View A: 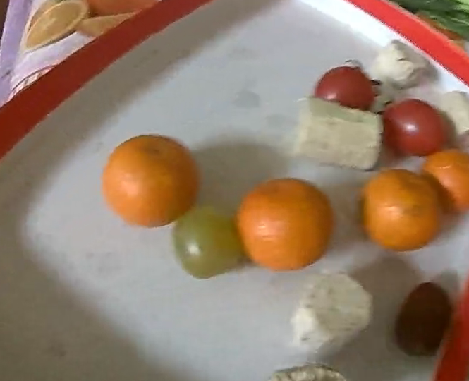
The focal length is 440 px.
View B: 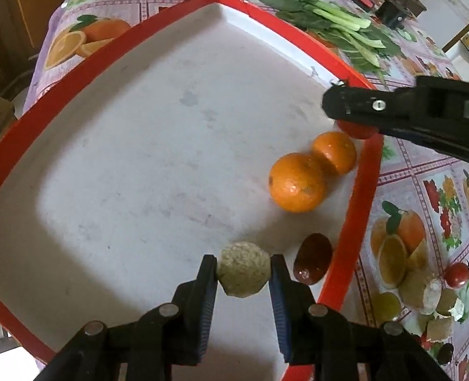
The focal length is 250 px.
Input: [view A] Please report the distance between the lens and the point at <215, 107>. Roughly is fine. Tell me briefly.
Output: About 21 cm from the camera.
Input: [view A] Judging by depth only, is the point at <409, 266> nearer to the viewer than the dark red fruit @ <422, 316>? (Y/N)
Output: N
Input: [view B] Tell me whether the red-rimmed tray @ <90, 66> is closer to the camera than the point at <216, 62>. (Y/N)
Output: Y
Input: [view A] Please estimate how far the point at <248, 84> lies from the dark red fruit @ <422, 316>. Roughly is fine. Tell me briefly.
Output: 14 cm or so.
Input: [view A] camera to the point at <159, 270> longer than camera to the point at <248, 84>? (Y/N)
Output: N
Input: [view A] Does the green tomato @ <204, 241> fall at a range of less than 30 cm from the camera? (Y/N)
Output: Y
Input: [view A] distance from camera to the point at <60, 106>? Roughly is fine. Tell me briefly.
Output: Maybe 18 cm.
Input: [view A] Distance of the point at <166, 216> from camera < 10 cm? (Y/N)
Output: N
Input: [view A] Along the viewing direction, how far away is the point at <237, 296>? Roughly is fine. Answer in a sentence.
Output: Its depth is about 16 cm.
